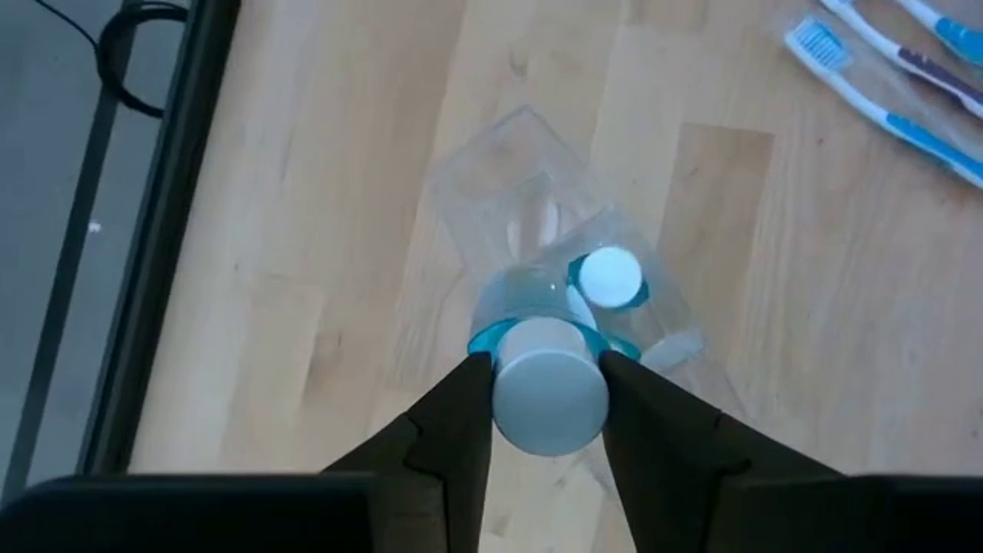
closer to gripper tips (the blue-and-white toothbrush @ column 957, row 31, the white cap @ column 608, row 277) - the white cap
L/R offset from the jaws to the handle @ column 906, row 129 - 19 centimetres right
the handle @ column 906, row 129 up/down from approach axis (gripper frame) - 4 centimetres up
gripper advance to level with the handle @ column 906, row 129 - 16 centimetres
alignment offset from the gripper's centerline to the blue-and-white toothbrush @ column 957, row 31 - 21 centimetres right and 9 centimetres up
